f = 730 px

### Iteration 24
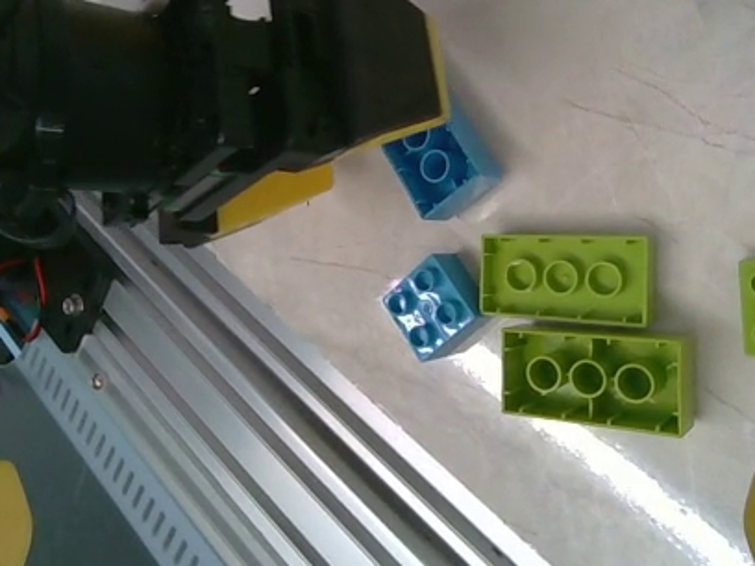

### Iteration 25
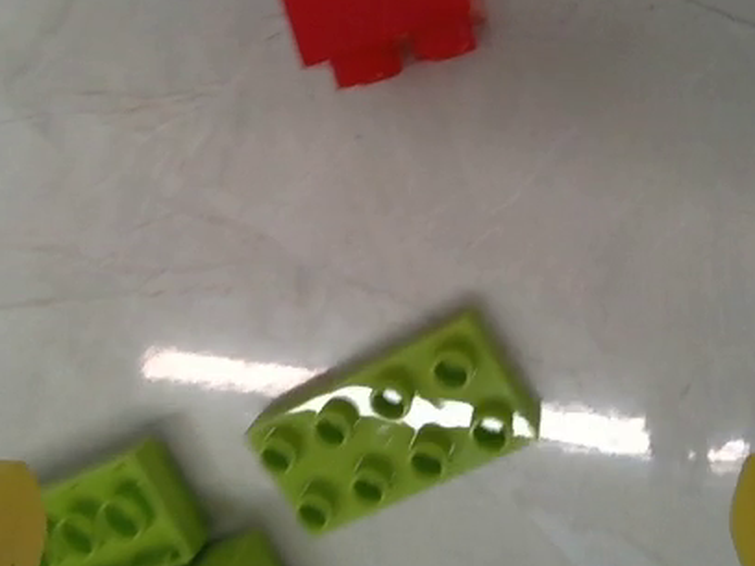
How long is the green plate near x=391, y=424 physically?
approx. 2.5in

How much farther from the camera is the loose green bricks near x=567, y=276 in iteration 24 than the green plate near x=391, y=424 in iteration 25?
4.2in

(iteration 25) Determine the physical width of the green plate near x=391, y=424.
approx. 1.3in

